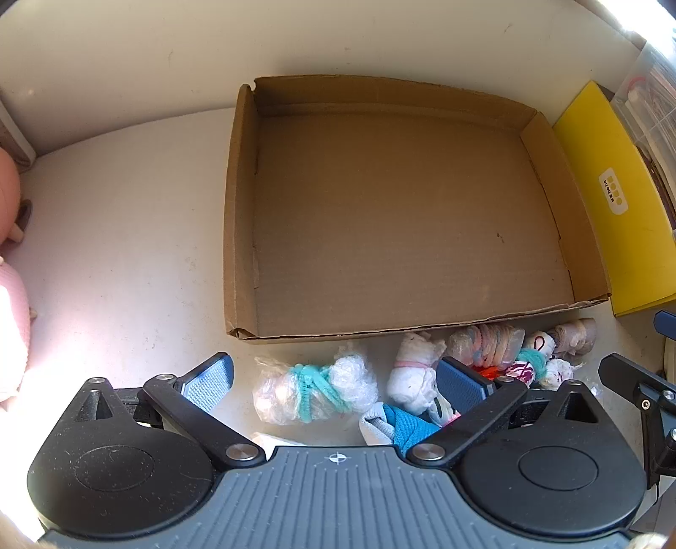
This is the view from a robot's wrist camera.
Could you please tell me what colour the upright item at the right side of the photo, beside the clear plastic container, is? It is yellow.
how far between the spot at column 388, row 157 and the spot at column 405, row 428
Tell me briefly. Somewhere around 238 millimeters.
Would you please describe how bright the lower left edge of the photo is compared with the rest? The lower left edge is very bright and looks washed out.
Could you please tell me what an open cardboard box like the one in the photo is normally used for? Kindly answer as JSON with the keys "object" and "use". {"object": "open cardboard box", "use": "holding, storing or carrying items"}
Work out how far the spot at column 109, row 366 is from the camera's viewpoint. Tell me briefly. Somewhere near 209 millimeters.
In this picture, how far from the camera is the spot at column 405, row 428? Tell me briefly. 194 millimeters from the camera.
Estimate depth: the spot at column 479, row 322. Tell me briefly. 220 millimeters from the camera.
